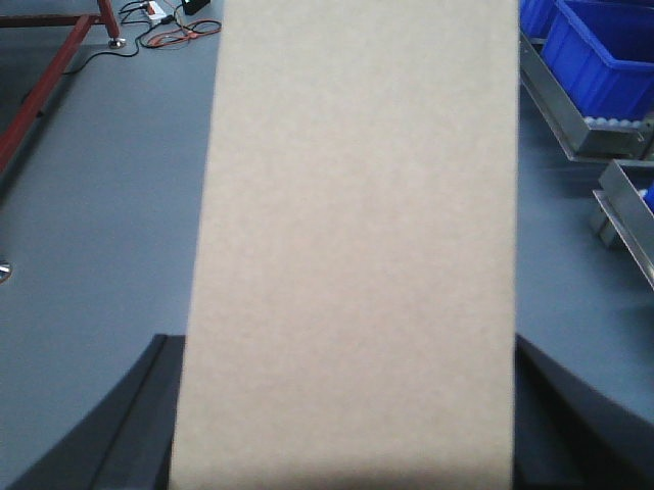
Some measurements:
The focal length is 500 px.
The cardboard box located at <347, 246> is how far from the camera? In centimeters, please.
About 7.8 centimeters from the camera.
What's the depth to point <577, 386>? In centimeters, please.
The depth is 8.5 centimeters.
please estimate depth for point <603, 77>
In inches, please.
Its depth is about 62.4 inches.
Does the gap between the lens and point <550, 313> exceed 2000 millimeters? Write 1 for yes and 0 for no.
0
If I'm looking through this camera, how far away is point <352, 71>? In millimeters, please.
It's roughly 83 millimeters from the lens.
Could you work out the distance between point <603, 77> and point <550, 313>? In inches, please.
Around 32.7 inches.
